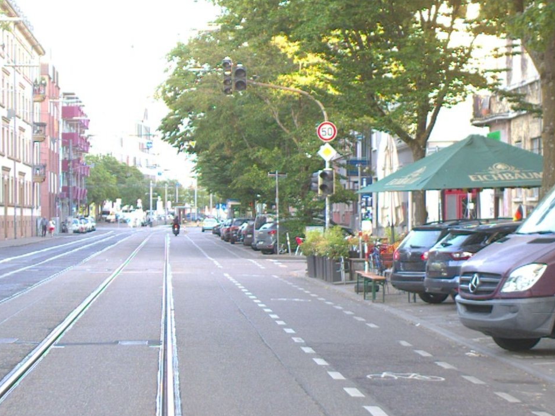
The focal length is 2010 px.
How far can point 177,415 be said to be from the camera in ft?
52.1

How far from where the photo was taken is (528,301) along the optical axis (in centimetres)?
2281

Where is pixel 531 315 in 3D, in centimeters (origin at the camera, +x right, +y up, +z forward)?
(285, -120, 2267)

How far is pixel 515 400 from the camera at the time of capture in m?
18.1

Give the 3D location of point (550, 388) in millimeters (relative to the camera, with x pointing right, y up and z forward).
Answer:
(2669, -1757, 19788)

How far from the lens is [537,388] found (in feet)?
64.8

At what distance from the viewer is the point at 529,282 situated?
23021 mm

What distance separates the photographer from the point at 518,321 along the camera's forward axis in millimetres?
22811

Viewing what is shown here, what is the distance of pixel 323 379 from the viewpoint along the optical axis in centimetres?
1971

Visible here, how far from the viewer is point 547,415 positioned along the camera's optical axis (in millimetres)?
16757

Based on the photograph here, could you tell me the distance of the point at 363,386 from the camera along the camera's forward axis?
19.1 metres
